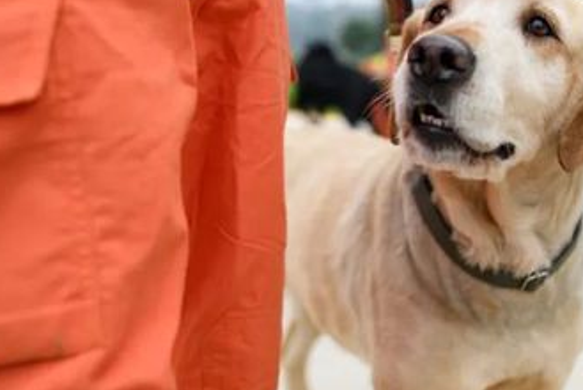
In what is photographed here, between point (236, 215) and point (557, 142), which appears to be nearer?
point (236, 215)

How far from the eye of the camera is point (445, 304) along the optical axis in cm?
162

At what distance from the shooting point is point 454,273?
163 centimetres

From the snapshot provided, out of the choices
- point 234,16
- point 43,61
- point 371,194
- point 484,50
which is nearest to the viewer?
point 43,61

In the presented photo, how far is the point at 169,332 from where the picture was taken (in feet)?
3.07

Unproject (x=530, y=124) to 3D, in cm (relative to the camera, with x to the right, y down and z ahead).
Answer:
(50, -14, 154)

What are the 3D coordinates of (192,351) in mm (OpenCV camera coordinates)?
(-153, 246, 1260)

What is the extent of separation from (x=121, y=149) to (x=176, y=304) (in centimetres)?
20

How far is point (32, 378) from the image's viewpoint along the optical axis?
2.77 feet

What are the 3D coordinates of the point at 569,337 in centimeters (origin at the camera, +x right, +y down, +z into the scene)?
(61, 31, 165)

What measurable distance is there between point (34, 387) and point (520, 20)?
1.24m

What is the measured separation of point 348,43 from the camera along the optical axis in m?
15.0

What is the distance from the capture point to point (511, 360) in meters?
1.59

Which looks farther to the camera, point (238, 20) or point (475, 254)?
point (475, 254)

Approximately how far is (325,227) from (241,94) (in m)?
1.04

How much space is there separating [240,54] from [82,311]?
0.50 metres

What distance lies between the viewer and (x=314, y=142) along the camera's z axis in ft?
8.69

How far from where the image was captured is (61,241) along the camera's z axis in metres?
0.87

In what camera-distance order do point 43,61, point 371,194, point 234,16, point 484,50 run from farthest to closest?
point 371,194 → point 484,50 → point 234,16 → point 43,61

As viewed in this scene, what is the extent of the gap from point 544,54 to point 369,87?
5.09 m

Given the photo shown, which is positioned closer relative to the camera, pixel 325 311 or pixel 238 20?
pixel 238 20

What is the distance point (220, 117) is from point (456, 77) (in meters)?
0.50

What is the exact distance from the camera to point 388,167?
79.0 inches
